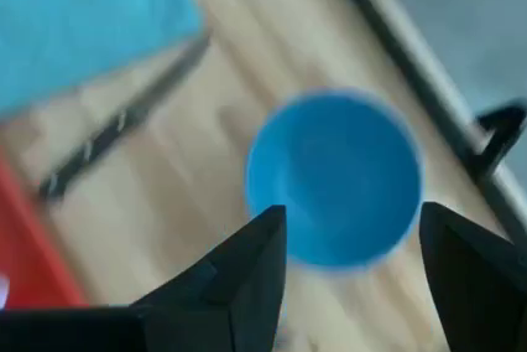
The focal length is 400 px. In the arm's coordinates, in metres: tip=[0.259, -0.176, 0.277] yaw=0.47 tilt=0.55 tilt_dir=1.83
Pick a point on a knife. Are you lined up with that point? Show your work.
Knife: at (129, 118)
Spot straight below the gripper: (288, 224)
Offset right in the picture ≈ -0.150 m
Offset up in the picture ≈ 0.096 m
Picture right, in the arm's axes = (cos(yaw), sin(yaw)) = (cos(0.47), sin(0.47)) = (0.892, 0.453)
Picture up, in the arm's axes = (-sin(yaw), cos(yaw)) = (-0.453, 0.892)
Move = offset right * picture right + offset up * picture up = -0.150 * (0.892, 0.453) + 0.096 * (-0.453, 0.892) = (-0.177, 0.018) m
Target = tip + move = (0.259, -0.176) + (-0.177, 0.018) = (0.082, -0.158) m
Length of the move = sqrt((-0.177)^2 + 0.018^2) = 0.178 m
Lined up (within 0.02 m)? 0.178 >= 0.02, so no
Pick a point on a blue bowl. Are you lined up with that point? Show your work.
Blue bowl: at (333, 164)
Spot straight below the gripper: (288, 224)
Offset right in the picture ≈ 0.043 m
Offset up in the picture ≈ 0.058 m
Picture right, in the arm's axes = (cos(yaw), sin(yaw)) = (cos(0.47), sin(0.47)) = (0.892, 0.453)
Picture up, in the arm's axes = (-sin(yaw), cos(yaw)) = (-0.453, 0.892)
Move = offset right * picture right + offset up * picture up = 0.043 * (0.892, 0.453) + 0.058 * (-0.453, 0.892) = (0.012, 0.071) m
Target = tip + move = (0.259, -0.176) + (0.012, 0.071) = (0.271, -0.105) m
Length of the move = sqrt(0.012^2 + 0.071^2) = 0.072 m
Lined up (within 0.02 m)? 0.072 >= 0.02, so no
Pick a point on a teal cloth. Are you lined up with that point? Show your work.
Teal cloth: at (27, 36)
Spot straight below the gripper: (288, 224)
Offset right in the picture ≈ -0.244 m
Offset up in the picture ≈ 0.170 m
Picture right, in the arm's axes = (cos(yaw), sin(yaw)) = (cos(0.47), sin(0.47)) = (0.892, 0.453)
Picture up, in the arm's axes = (-sin(yaw), cos(yaw)) = (-0.453, 0.892)
Move = offset right * picture right + offset up * picture up = -0.244 * (0.892, 0.453) + 0.170 * (-0.453, 0.892) = (-0.295, 0.041) m
Target = tip + move = (0.259, -0.176) + (-0.295, 0.041) = (-0.036, -0.135) m
Length of the move = sqrt((-0.295)^2 + 0.041^2) = 0.298 m
Lined up (within 0.02 m)? 0.298 >= 0.02, so no
